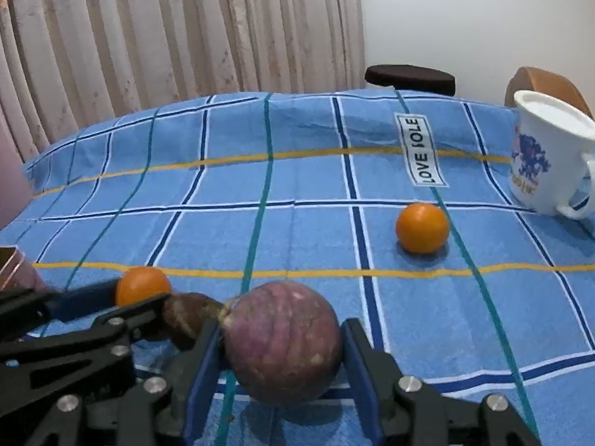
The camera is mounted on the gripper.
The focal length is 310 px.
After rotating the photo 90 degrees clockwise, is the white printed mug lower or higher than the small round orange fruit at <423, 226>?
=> Lower
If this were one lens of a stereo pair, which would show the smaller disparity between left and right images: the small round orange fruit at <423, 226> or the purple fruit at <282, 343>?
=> The small round orange fruit
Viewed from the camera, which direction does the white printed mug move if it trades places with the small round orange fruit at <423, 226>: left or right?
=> Left
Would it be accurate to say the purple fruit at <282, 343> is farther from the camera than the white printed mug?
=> No
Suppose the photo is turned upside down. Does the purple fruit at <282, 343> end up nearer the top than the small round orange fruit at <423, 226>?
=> Yes
